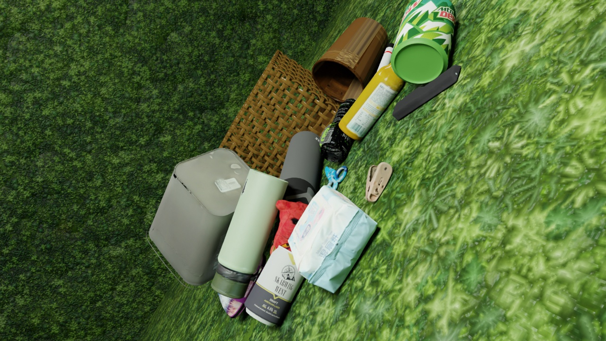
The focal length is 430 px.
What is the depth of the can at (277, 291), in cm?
69.4
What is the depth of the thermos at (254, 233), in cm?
79.6
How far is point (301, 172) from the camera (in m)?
0.897
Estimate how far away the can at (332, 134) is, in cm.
87.6
